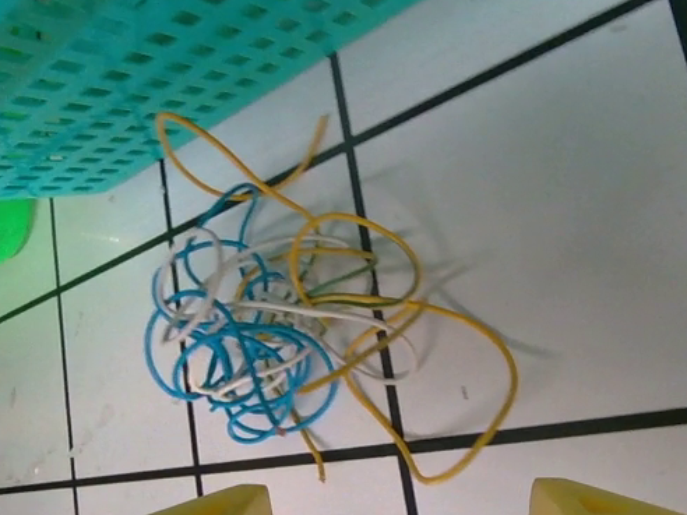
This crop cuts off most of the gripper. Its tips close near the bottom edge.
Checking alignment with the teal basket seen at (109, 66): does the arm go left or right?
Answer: left
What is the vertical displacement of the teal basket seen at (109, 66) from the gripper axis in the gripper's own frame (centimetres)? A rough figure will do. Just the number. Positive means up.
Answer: +7
